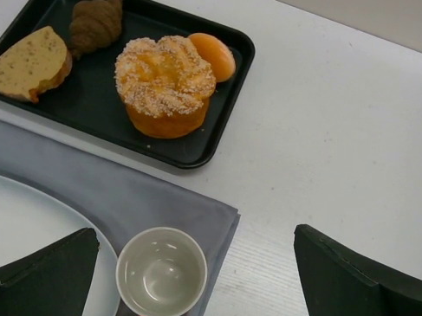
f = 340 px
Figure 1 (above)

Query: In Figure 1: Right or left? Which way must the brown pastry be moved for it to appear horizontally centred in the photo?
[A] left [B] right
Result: [B] right
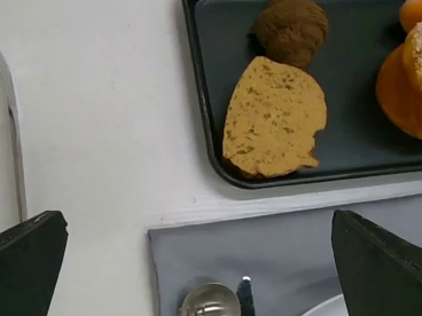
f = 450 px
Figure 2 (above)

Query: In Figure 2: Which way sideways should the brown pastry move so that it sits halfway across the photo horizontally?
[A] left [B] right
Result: [A] left
